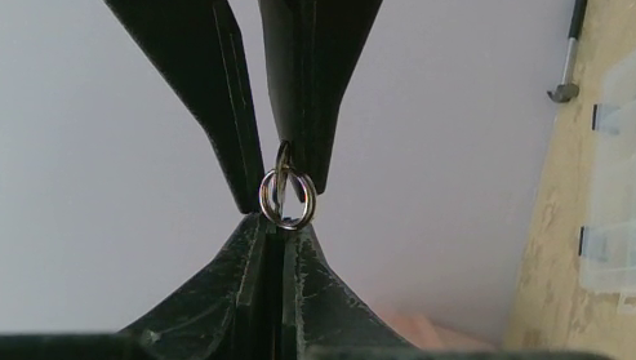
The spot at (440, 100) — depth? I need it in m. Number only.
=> 0.742
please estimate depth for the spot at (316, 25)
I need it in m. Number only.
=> 0.110
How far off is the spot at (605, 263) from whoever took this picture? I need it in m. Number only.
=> 0.439
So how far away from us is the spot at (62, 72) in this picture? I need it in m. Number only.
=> 0.735
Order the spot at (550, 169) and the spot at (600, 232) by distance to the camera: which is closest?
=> spot at (600, 232)
